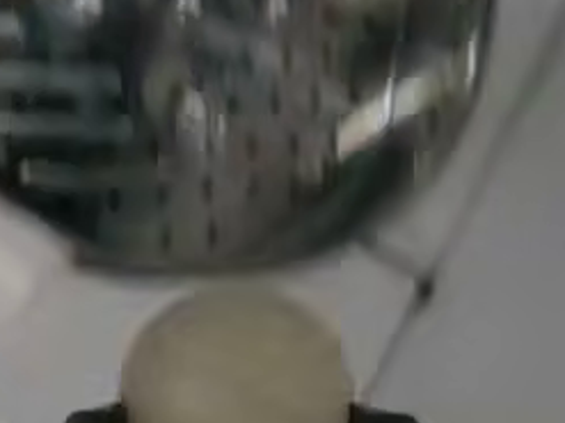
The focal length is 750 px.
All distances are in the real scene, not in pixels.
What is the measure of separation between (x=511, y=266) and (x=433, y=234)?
0.257 ft

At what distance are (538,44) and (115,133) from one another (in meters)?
0.457

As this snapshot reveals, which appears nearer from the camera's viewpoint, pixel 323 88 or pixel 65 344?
pixel 323 88

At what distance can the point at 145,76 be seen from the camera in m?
0.371

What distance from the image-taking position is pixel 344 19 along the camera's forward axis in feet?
1.335

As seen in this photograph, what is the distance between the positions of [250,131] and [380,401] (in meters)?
0.292

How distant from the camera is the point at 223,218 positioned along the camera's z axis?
38.2 centimetres

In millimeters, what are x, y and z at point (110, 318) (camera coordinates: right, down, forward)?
(-118, 74, 502)

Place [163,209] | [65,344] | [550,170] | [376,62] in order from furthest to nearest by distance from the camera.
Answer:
1. [550,170]
2. [65,344]
3. [376,62]
4. [163,209]

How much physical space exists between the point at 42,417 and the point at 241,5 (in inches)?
11.46

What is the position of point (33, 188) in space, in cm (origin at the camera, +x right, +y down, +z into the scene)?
(-11.7, -1.1, 34.1)

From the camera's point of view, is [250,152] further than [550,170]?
No

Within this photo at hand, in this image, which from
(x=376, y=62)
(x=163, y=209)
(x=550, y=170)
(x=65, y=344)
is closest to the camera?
(x=163, y=209)

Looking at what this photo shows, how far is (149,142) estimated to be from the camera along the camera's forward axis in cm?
37.1

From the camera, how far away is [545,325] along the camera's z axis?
641 mm

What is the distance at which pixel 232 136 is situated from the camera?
0.388 meters

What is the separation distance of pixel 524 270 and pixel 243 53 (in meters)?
0.364

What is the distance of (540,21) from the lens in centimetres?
69.0

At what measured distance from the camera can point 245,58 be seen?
0.392 meters

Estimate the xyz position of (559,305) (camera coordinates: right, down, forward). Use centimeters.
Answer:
(22.6, 7.8, 64.2)

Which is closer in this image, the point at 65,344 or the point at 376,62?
the point at 376,62

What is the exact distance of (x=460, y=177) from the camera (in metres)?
0.643

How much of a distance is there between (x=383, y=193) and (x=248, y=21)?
112 millimetres
